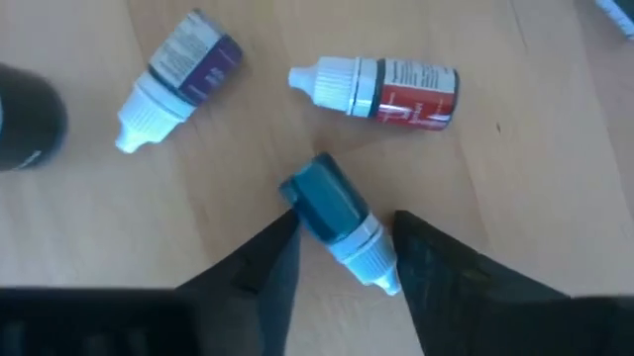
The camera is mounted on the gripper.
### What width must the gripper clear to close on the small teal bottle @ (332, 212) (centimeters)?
1.7 cm

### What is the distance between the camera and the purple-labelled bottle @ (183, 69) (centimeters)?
9.0 cm

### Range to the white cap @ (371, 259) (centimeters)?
9.5 cm

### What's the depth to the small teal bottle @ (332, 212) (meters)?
0.092 m

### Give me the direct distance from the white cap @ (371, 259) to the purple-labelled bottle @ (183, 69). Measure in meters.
0.077 m

